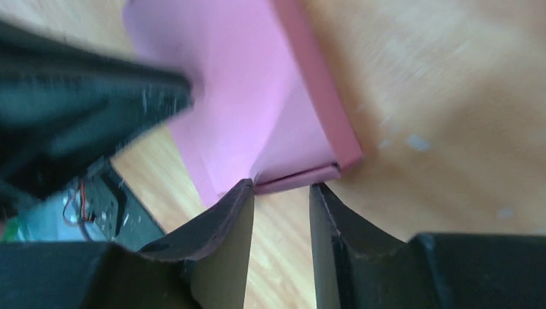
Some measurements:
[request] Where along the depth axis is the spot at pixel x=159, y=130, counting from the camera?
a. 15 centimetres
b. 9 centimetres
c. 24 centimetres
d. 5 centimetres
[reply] c. 24 centimetres
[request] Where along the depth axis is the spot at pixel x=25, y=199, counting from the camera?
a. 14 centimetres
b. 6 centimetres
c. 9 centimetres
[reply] a. 14 centimetres
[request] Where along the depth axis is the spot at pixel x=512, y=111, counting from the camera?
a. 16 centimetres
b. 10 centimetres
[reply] b. 10 centimetres
